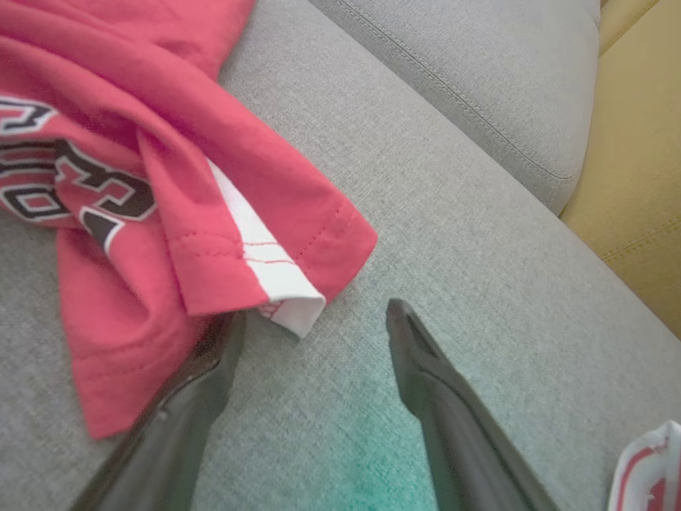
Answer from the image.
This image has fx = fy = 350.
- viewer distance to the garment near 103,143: 3.1 in
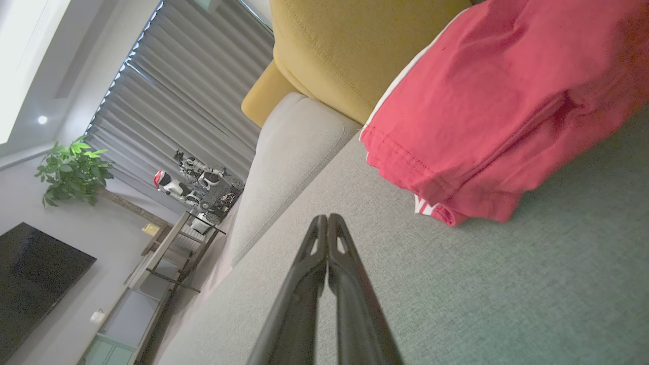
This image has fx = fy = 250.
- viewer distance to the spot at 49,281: 80.6 in
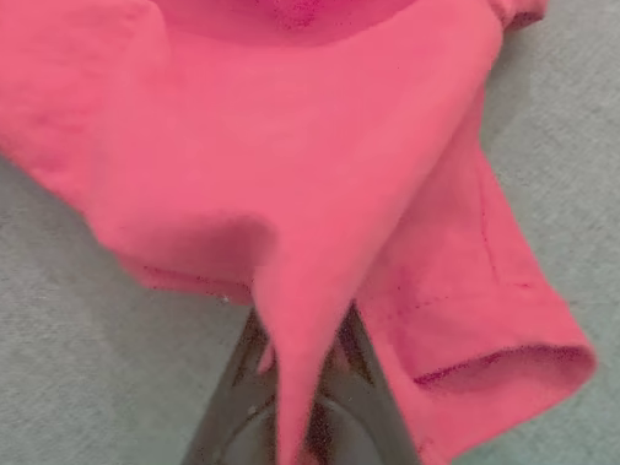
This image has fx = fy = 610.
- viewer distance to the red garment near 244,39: 7.8 in
